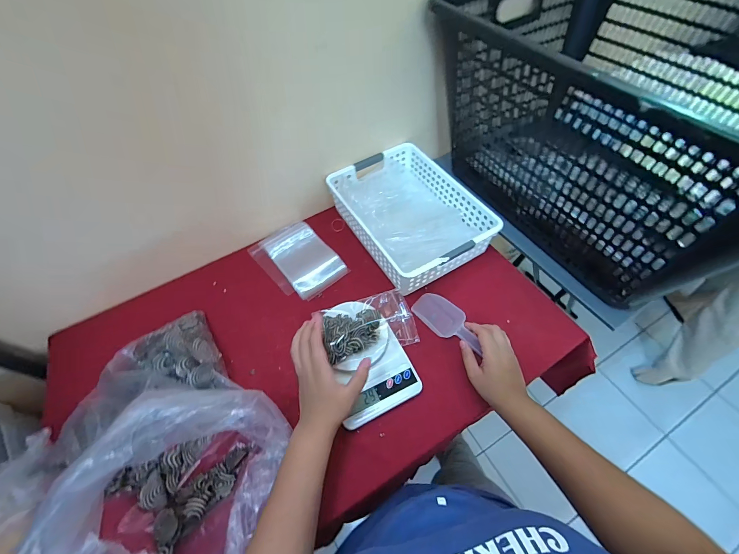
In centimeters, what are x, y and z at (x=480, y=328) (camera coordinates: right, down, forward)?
(16.5, 7.7, 46.8)

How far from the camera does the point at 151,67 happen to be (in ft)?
2.03

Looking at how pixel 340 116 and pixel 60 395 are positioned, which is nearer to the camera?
pixel 60 395

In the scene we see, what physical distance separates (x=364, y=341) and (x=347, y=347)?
27mm

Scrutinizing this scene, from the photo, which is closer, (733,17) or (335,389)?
(335,389)

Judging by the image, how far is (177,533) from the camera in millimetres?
374

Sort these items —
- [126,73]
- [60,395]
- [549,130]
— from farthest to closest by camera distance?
1. [126,73]
2. [60,395]
3. [549,130]

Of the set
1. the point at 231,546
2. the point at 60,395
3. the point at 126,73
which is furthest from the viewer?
the point at 126,73

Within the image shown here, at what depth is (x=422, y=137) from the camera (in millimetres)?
707

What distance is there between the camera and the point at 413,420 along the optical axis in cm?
45.9

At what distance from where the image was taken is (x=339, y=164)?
2.476 feet

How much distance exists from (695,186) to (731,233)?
0.313 ft

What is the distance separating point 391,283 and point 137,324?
466 mm

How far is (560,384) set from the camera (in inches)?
25.20

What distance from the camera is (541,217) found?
0.52 meters

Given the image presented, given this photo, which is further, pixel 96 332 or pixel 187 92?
pixel 187 92

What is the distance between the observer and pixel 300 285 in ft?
1.93

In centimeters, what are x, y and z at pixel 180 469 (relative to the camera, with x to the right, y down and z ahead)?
(-25.9, 26.4, 42.9)

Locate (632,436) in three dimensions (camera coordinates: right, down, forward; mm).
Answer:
(1055, 642, 1259)

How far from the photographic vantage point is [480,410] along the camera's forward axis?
17.63 inches

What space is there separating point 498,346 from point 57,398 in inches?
27.10

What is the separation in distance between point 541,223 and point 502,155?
13.2 centimetres

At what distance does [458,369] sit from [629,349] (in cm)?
125.5
